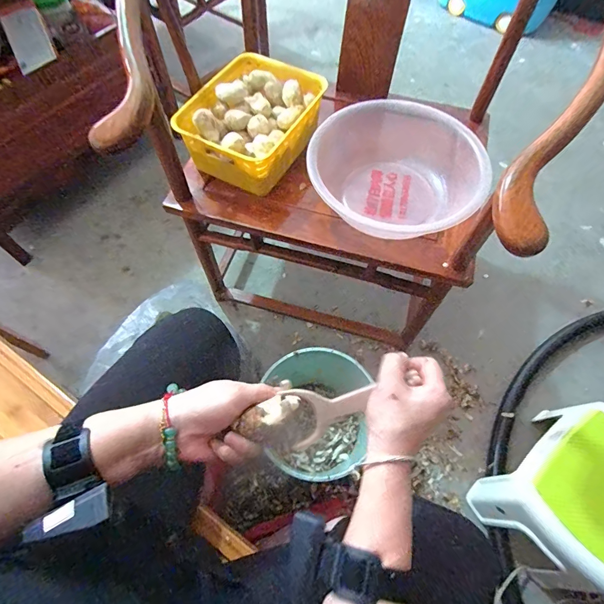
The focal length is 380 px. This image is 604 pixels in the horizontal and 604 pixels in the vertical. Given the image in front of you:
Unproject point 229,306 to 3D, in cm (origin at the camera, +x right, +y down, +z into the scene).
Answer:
(-19.4, 1.2, 100.5)

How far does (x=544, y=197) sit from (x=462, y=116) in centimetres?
57.6

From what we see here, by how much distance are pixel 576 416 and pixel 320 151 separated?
28.27 inches

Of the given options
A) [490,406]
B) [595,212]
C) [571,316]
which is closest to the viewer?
[490,406]

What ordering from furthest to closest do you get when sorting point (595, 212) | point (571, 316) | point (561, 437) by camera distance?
point (595, 212), point (571, 316), point (561, 437)

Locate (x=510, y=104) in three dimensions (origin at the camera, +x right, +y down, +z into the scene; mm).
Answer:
(770, -728, 1389)

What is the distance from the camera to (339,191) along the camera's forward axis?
0.705 meters

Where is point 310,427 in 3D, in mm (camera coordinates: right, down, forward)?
(8, 123, 370)

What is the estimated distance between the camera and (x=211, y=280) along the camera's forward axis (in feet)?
3.110

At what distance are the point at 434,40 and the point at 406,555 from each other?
1867 millimetres

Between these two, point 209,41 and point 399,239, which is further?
point 209,41

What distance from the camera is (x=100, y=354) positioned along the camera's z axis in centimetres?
72.9

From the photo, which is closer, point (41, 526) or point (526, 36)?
point (41, 526)

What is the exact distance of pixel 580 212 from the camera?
3.906 feet

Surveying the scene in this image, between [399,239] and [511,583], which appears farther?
[511,583]

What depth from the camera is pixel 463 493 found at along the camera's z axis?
0.842m

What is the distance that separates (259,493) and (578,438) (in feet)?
2.118

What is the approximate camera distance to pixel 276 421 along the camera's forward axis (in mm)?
369

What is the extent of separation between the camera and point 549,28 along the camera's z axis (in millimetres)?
1565

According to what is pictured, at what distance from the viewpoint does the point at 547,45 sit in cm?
154.8

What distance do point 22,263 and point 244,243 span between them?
0.793 m

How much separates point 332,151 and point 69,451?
0.591 meters

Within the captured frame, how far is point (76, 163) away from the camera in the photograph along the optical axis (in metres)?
1.056
